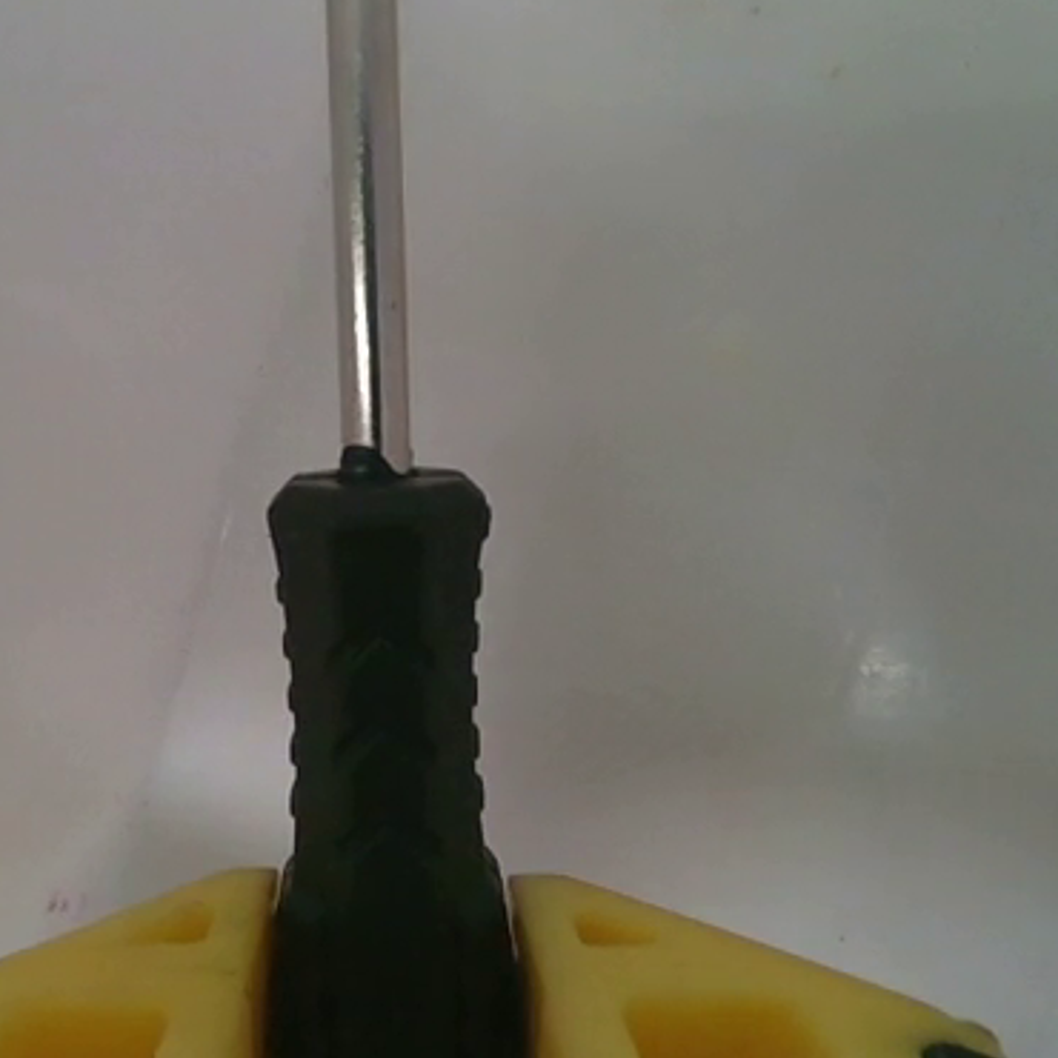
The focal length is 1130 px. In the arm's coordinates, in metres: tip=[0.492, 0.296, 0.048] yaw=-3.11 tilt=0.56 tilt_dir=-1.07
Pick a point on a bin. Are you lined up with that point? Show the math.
Bin: pixel (844, 378)
Spot straight below the gripper: (394, 929)
Error right in the image: about 0.040 m
Error up in the image: about 0.050 m
Image right, in the arm's axes = (cos(yaw), sin(yaw)) = (cos(-3.11), sin(-3.11)) = (-1.000, -0.032)
Image up, in the arm's axes = (-sin(yaw), cos(yaw)) = (0.032, -1.000)
Move = error right * image right + error up * image up = 0.040 * (-1.000, -0.032) + 0.050 * (0.032, -1.000) = (-0.038, -0.051) m
New position = tip + move = (0.492, 0.296) + (-0.038, -0.051) = (0.454, 0.245) m
Length of the move = sqrt((-0.038)^2 + (-0.051)^2) = 0.064 m
Lined up (within 0.02 m)? 0.064 >= 0.02, so no
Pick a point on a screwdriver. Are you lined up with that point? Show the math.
Screwdriver: pixel (381, 667)
Spot straight below the gripper: (394, 929)
Error right in the image: about 0.003 m
Error up in the image: about 0.023 m
Image right, in the arm's axes = (cos(yaw), sin(yaw)) = (cos(-3.11), sin(-3.11)) = (-1.000, -0.032)
Image up, in the arm's axes = (-sin(yaw), cos(yaw)) = (0.032, -1.000)
Move = error right * image right + error up * image up = 0.003 * (-1.000, -0.032) + 0.023 * (0.032, -1.000) = (-0.002, -0.023) m
New position = tip + move = (0.492, 0.296) + (-0.002, -0.023) = (0.490, 0.273) m
Length of the move = sqrt((-0.002)^2 + (-0.023)^2) = 0.023 m
Lined up (within 0.02 m)? 0.023 >= 0.02, so no
